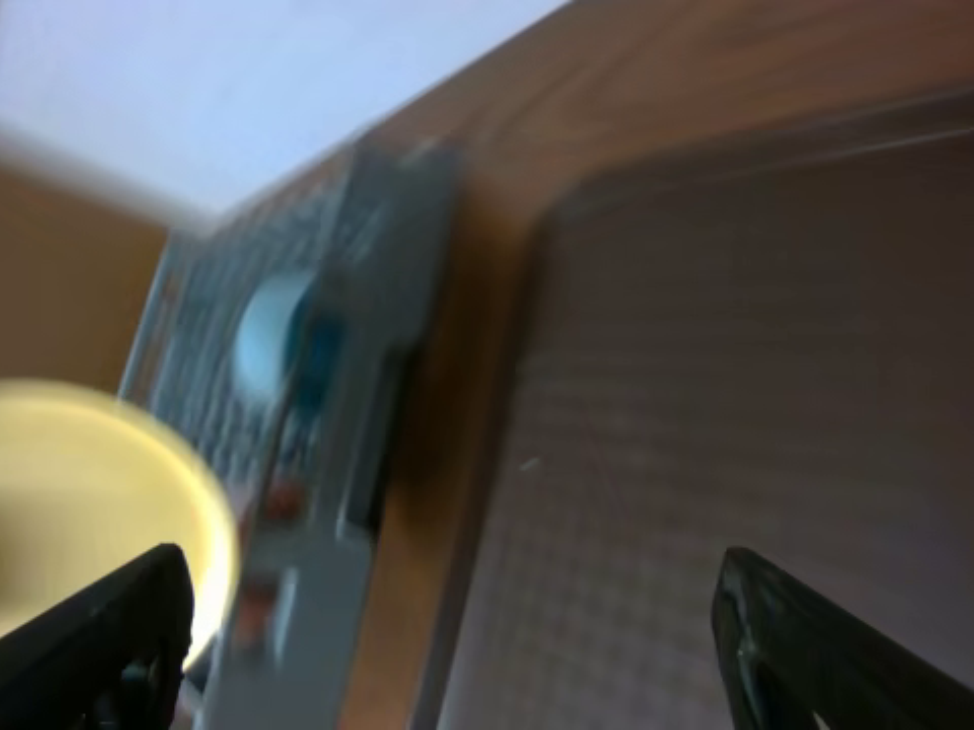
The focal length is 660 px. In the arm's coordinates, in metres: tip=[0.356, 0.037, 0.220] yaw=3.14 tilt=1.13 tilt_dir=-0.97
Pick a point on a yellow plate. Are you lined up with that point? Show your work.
Yellow plate: pixel (19, 473)
Spot straight below the gripper: (942, 631)
Error right in the image ≈ -0.316 m
Error up in the image ≈ 0.075 m
Image right, in the arm's axes = (cos(yaw), sin(yaw)) = (cos(3.14), sin(3.14)) = (-1.000, 0.002)
Image up, in the arm's axes = (-sin(yaw), cos(yaw)) = (-0.002, -1.000)
Move = error right × image right + error up × image up = -0.316 × (-1.000, 0.002) + 0.075 × (-0.002, -1.000) = (0.316, -0.076) m
New position = tip + move = (0.356, 0.037) + (0.316, -0.076) = (0.672, -0.039) m
Length of the move = √(0.316² + (-0.076)²) = 0.325 m
Lined up (within 0.02 m)? 0.325 ≥ 0.02, so no
